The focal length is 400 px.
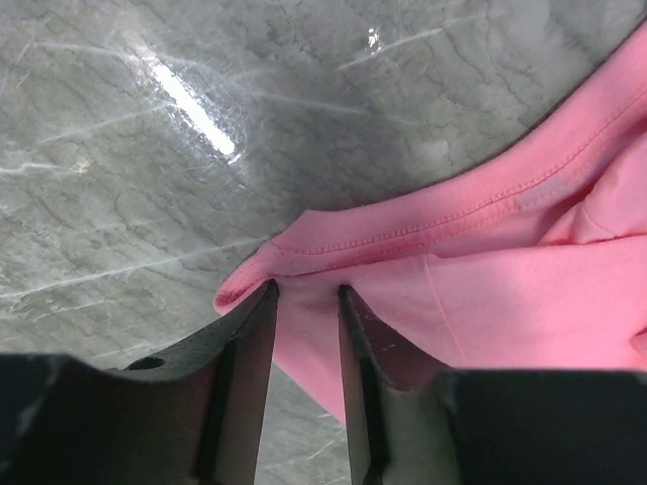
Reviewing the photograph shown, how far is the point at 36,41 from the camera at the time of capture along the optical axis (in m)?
0.112

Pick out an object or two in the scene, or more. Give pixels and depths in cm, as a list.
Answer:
- pink cloth [504, 293]: 15.1 cm

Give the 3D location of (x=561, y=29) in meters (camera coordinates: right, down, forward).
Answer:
(0.069, -0.062, 0.112)

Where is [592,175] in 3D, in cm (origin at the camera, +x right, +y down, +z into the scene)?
(9.0, -2.3, 13.1)

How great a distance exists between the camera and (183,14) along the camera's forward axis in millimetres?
109

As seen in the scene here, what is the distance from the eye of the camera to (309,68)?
117mm

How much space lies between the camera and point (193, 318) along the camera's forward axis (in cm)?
16.1

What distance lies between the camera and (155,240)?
0.143m

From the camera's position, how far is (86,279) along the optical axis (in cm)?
15.1

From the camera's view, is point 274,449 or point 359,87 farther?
point 274,449

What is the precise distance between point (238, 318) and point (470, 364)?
11.1cm

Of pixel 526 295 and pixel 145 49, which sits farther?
pixel 526 295

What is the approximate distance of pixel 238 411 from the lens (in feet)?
0.269

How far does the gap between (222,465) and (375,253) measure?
8.8cm

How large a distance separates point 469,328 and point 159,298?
4.90 inches

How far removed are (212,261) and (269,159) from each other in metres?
0.045

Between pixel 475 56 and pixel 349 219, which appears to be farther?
pixel 349 219

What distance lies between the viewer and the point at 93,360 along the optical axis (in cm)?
17.1
